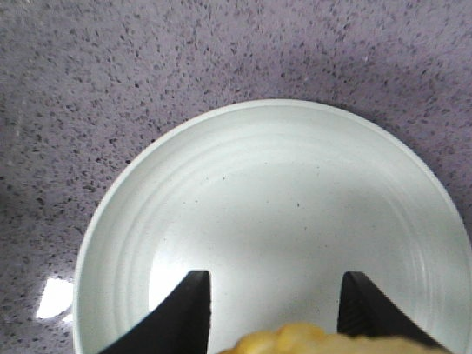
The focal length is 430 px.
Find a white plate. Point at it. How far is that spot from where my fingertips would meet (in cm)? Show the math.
Where the fingertips would meet: pixel (280, 302), depth ≈ 12.0 cm
White plate: pixel (276, 196), depth ≈ 24.3 cm
Ahead = object depth - fingertip depth = 24.3 - 12.0 = 12.3 cm
Right of the fingertips ≈ -0.2 cm
Down from the fingertips ≈ -2.9 cm
Distance = √(ahead² + right² + down²) = √(12.3² + (-0.2)² + (-2.9)²) = 12.6 cm
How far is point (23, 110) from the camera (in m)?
0.243
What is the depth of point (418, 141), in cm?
25.8
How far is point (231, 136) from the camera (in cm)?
23.3
